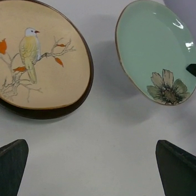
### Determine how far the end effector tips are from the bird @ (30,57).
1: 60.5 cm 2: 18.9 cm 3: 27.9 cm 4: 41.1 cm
3: 27.9 cm

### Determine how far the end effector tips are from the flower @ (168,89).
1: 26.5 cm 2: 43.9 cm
1: 26.5 cm

